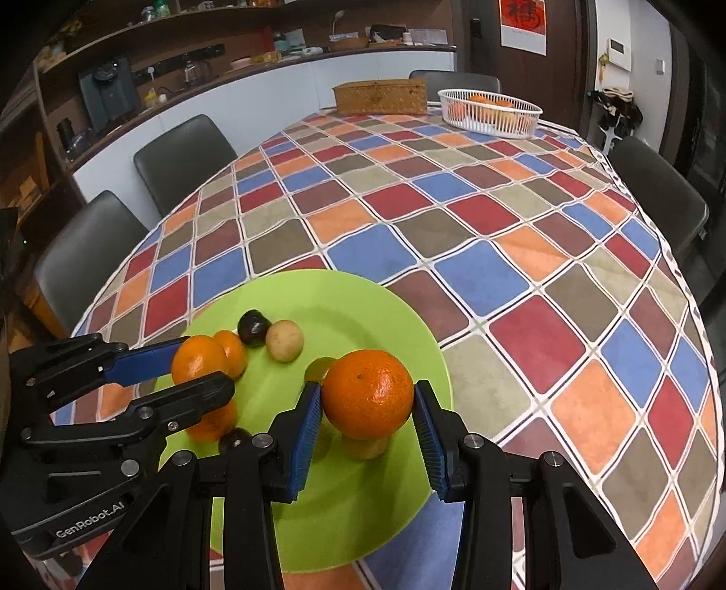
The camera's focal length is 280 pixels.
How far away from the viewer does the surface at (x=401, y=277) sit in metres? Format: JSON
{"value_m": 0.240}

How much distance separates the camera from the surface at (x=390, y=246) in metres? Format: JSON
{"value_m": 0.266}

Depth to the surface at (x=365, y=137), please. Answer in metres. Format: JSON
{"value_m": 0.495}

